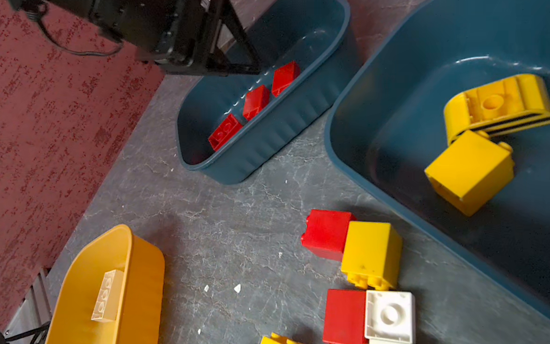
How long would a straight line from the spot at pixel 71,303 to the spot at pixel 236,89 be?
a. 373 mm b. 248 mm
a. 373 mm
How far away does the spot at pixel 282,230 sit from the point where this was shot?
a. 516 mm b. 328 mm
b. 328 mm
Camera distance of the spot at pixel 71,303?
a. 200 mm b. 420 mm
b. 420 mm
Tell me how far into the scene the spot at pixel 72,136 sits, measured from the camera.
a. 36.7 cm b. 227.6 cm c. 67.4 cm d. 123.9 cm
c. 67.4 cm
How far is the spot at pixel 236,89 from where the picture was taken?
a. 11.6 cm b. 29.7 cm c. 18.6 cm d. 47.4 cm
d. 47.4 cm
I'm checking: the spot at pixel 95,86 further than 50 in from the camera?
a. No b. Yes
a. No
